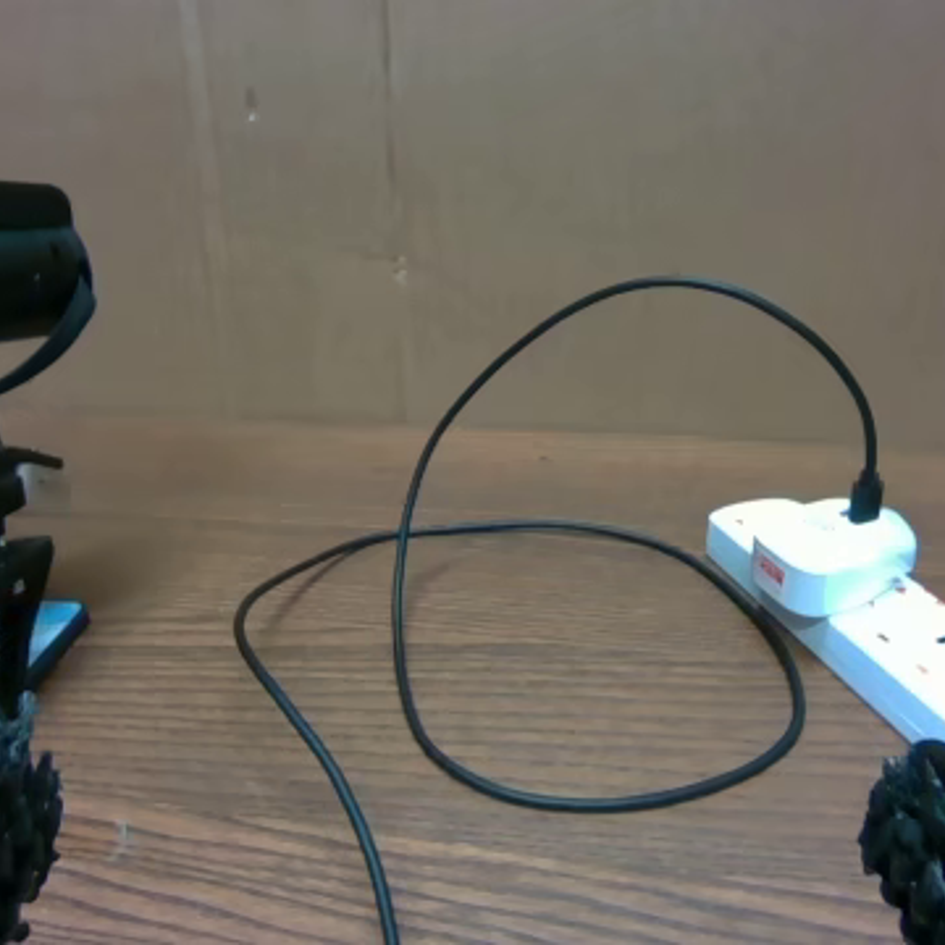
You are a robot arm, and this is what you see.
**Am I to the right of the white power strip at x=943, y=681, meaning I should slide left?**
nope

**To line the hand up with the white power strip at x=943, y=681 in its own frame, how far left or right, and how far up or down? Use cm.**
It's 17.9 cm to the right and 14.3 cm down in the gripper's frame.

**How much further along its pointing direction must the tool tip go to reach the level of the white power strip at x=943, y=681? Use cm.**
About 19.7 cm along the axis.

